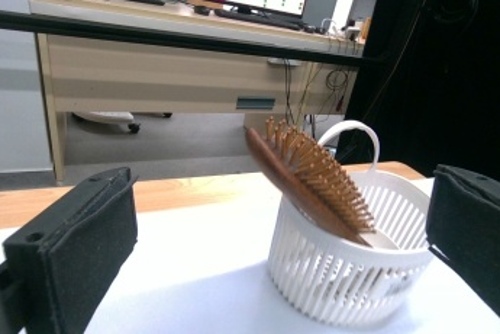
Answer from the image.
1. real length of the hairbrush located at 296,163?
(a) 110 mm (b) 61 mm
a
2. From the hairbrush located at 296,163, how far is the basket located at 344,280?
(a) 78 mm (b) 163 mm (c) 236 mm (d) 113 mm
d
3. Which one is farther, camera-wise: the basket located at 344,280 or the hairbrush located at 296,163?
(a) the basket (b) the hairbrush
a
